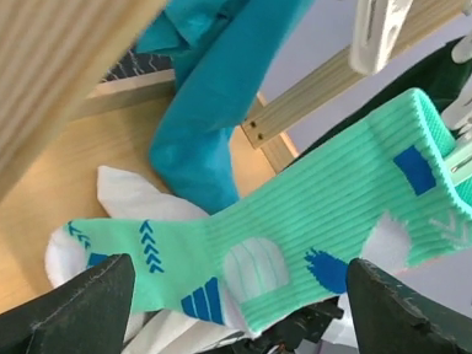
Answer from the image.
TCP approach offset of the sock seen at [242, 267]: 10 cm.
